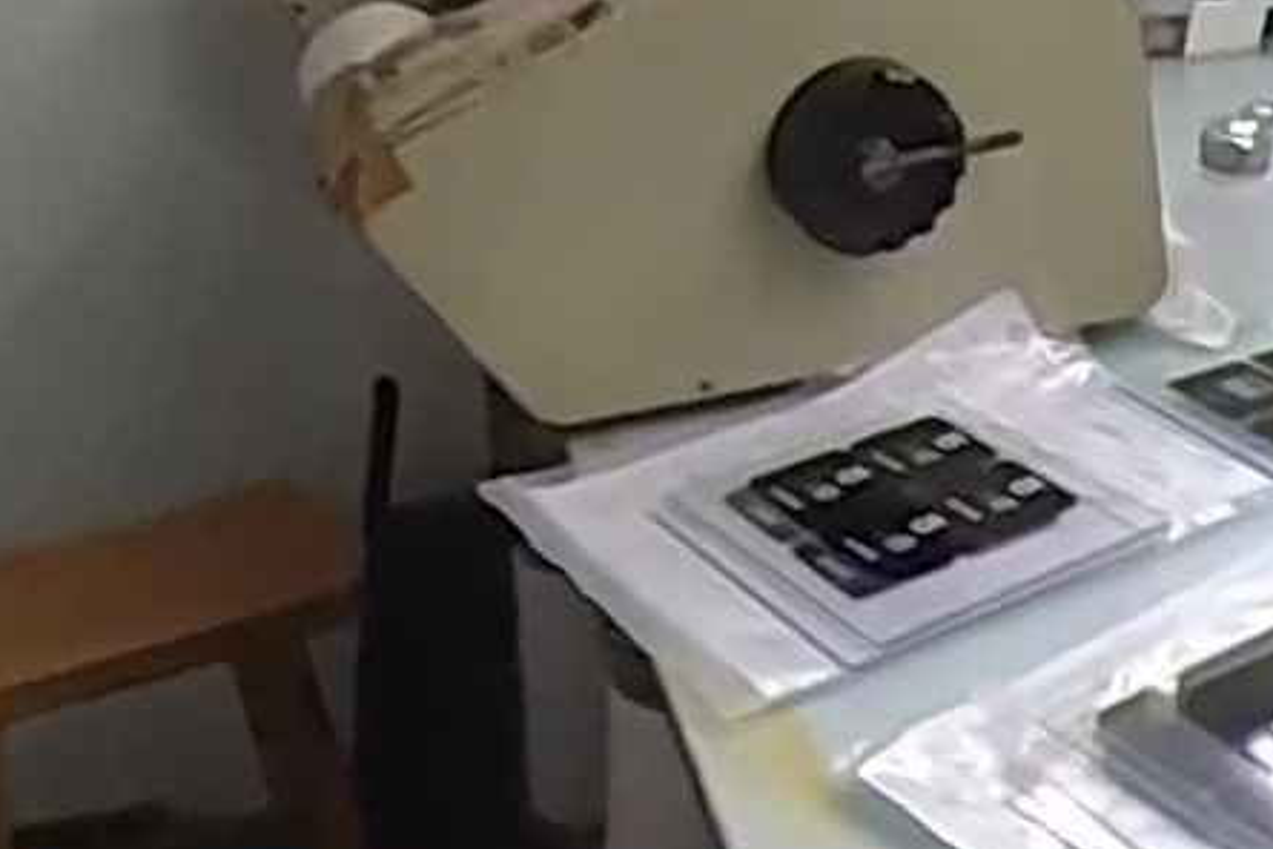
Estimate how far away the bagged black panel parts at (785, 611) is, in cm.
100.9
